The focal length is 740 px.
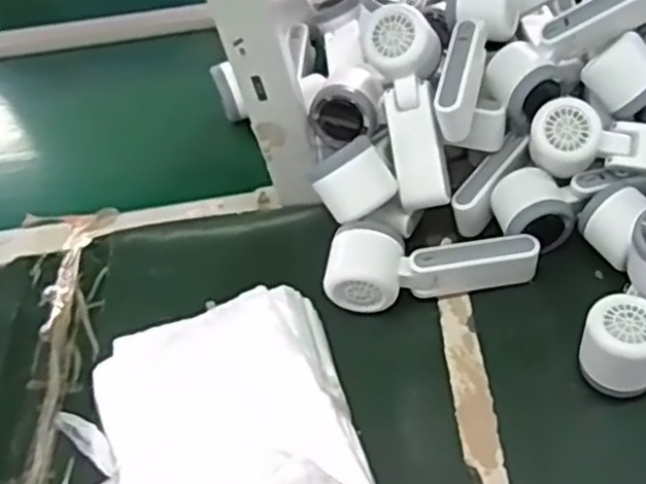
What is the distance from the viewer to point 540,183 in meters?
0.595

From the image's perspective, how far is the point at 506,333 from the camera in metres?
0.562

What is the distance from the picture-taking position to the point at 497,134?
60.6cm

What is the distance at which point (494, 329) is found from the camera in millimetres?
565

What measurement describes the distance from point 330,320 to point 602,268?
0.744 ft

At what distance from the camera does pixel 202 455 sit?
0.506 metres

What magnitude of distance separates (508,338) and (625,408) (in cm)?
10.3

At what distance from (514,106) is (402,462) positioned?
0.298 metres

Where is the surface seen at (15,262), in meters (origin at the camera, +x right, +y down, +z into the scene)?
(-0.258, 0.017, 0.715)

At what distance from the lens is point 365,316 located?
59.0cm

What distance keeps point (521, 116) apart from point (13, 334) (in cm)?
45.6

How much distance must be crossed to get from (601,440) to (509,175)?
0.748ft

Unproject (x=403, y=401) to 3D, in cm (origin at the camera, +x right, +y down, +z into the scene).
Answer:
(6.4, 11.8, 54.7)

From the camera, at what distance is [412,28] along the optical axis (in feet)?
1.942

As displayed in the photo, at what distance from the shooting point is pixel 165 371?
0.560 metres

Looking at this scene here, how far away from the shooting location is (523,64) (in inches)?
23.55

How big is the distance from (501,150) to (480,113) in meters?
0.047

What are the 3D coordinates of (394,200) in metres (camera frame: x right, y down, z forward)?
(0.064, -0.035, 0.611)
